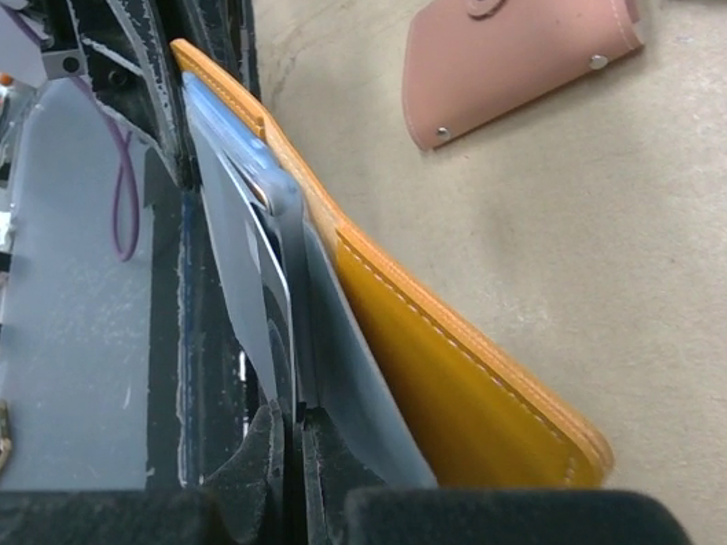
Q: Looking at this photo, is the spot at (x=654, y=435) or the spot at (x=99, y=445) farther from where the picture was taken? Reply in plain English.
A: The spot at (x=99, y=445).
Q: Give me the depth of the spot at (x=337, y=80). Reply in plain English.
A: The depth is 38.4 cm.
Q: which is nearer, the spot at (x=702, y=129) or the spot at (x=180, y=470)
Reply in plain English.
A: That would be the spot at (x=702, y=129).
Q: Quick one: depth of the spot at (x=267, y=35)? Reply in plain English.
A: 46.6 cm from the camera.
